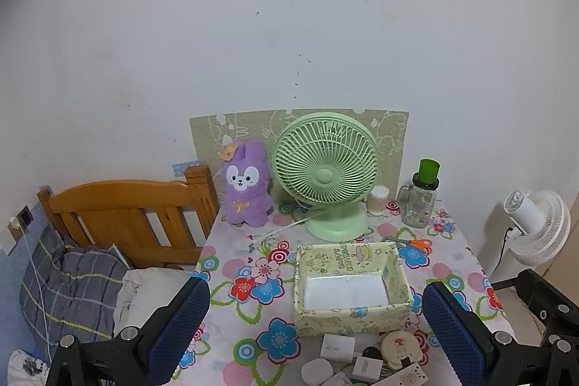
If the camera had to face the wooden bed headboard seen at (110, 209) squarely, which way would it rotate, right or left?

Left

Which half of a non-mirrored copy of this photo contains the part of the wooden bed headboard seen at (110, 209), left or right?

Left

